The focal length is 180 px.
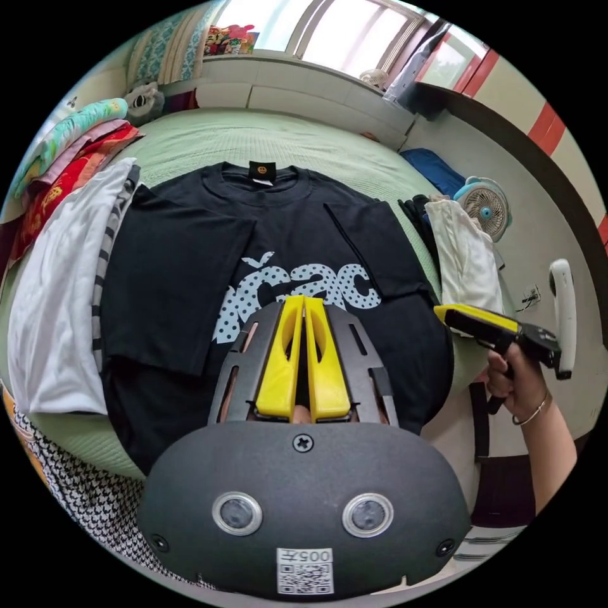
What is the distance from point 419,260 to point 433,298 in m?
0.112

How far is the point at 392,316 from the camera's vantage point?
0.285m

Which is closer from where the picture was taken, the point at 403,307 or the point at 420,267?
the point at 403,307

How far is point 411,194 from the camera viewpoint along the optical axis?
0.596 meters

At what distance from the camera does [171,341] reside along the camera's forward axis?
7.04 inches

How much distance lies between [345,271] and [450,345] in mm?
260

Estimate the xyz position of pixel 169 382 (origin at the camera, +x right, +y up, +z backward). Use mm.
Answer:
(-167, -91, -165)

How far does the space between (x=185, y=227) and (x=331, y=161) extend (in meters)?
0.533

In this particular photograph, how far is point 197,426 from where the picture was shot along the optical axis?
15.9cm

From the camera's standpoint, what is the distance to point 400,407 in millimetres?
221

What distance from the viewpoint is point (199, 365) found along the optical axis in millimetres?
179

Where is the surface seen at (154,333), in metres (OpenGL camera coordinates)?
(-0.192, -0.033, -0.173)

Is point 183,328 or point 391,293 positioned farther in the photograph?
point 391,293

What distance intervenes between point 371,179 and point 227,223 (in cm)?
53.5

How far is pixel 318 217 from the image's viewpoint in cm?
32.8

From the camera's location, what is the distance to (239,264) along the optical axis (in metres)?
0.243

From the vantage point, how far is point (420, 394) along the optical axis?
23.7cm

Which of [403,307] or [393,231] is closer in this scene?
[403,307]

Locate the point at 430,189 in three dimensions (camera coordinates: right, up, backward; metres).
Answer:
(0.801, 0.769, -0.837)

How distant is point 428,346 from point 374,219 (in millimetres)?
304

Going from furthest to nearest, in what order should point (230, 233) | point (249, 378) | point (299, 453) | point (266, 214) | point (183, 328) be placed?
1. point (266, 214)
2. point (230, 233)
3. point (183, 328)
4. point (249, 378)
5. point (299, 453)

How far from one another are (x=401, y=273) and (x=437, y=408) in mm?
285

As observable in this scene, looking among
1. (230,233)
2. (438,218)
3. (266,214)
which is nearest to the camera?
(230,233)
